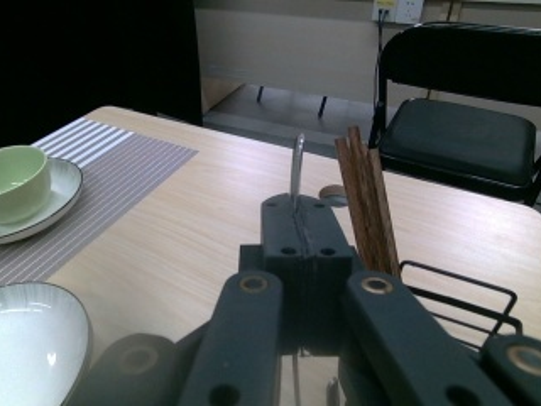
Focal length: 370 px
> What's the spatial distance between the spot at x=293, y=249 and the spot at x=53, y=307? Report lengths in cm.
The Euclidean distance from the spot at x=293, y=249 to the spot at x=53, y=307 measures 36.3 centimetres.
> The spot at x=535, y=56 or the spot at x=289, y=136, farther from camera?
Of the spot at x=535, y=56 and the spot at x=289, y=136, the one sitting further away is the spot at x=289, y=136.
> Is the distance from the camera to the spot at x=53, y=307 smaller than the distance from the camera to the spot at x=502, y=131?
yes
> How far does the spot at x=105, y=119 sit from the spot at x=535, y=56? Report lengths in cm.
From the spot at x=535, y=56 to the spot at x=105, y=119 it is 86.9 centimetres.
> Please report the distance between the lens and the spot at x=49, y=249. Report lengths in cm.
The distance from the camera to the spot at x=49, y=249 is 45.2 centimetres.
